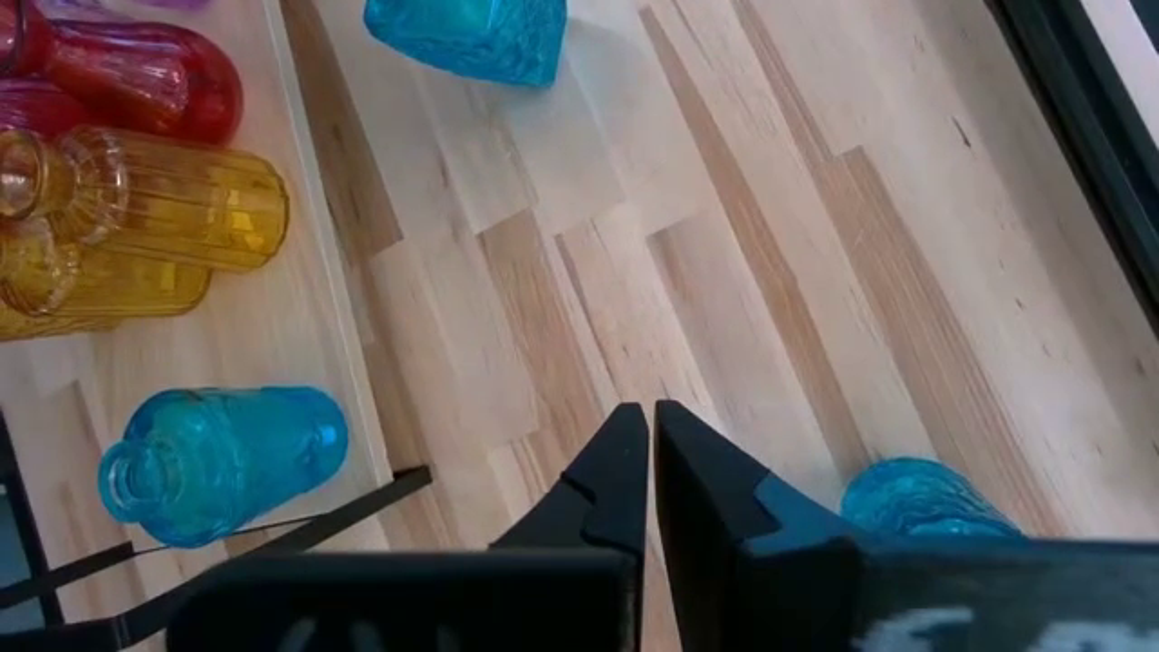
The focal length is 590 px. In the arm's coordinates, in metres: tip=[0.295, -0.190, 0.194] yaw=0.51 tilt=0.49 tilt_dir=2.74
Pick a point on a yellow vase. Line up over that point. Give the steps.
Yellow vase: pixel (147, 196)
Going straight down, the gripper lands at: (735, 372)
Offset right in the picture ≈ -0.244 m
Offset up in the picture ≈ 0.080 m
Picture right, in the arm's axes = (cos(yaw), sin(yaw)) = (cos(0.51), sin(0.51)) = (0.873, 0.488)
Picture up, in the arm's axes = (-sin(yaw), cos(yaw)) = (-0.488, 0.873)
Move = offset right × picture right + offset up × picture up = -0.244 × (0.873, 0.488) + 0.080 × (-0.488, 0.873) = (-0.252, -0.049) m
Target = tip + move = (0.295, -0.190) + (-0.252, -0.049) = (0.043, -0.239) m
Distance to move = √((-0.252)² + (-0.049)²) = 0.257 m
Lined up already (within 0.02 m)? 0.257 ≥ 0.02, so no
